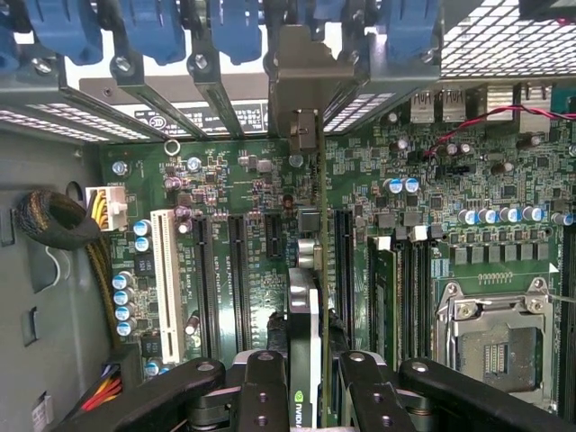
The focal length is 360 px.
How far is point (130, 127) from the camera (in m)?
0.156
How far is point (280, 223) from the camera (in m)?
0.206
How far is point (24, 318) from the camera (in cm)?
14.4
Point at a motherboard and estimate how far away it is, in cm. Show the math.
Position in the image: (446, 238)
Endpoints: (113, 266), (562, 266)
Size in the image = 562 - 113 = 449 px
True size ~ 27.4 cm
Distance = focal length * true size / size in the image = 360 * 27.4 / 449 = 22.0 cm
